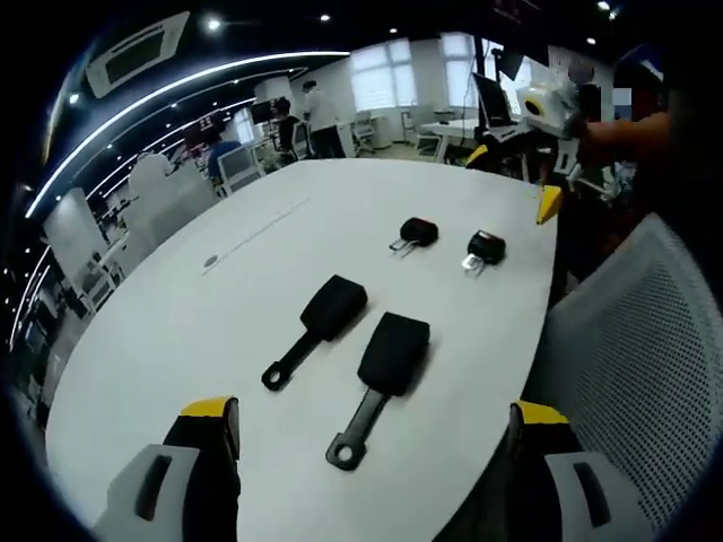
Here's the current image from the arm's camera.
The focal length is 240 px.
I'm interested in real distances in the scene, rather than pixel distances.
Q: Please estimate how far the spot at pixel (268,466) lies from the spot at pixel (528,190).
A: Roughly 72.1 cm.
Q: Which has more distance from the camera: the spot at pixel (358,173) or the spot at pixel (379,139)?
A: The spot at pixel (379,139), it's more distant.
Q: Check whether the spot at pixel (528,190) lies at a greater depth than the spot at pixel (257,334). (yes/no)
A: Yes
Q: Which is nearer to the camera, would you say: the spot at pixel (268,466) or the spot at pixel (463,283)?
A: The spot at pixel (268,466) is closest.
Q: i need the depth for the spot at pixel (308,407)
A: Its depth is about 20.3 cm.
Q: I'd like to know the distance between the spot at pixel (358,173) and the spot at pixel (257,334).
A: It comes to 57.9 cm.
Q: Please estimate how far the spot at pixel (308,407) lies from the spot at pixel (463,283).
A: It comes to 22.8 cm.
